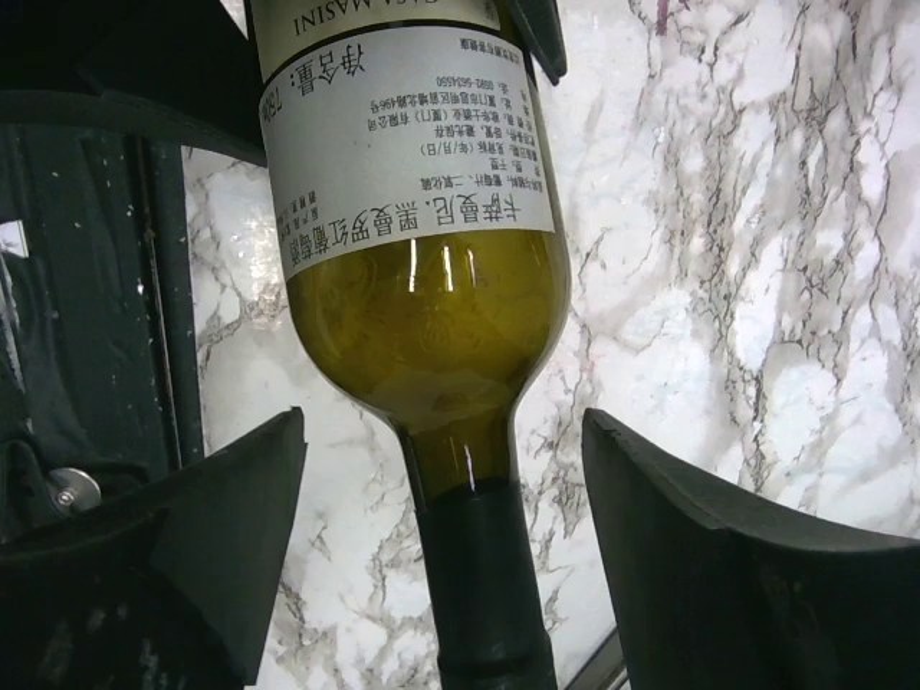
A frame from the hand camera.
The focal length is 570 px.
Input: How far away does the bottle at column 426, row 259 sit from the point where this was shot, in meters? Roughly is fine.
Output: About 0.12 m from the camera.
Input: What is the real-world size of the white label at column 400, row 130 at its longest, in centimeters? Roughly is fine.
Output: Maybe 6 cm.
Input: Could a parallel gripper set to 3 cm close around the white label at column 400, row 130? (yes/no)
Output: No.
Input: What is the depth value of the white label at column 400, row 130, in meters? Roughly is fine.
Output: About 0.12 m.
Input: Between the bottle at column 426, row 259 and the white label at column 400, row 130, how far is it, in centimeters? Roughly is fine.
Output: roughly 3 cm
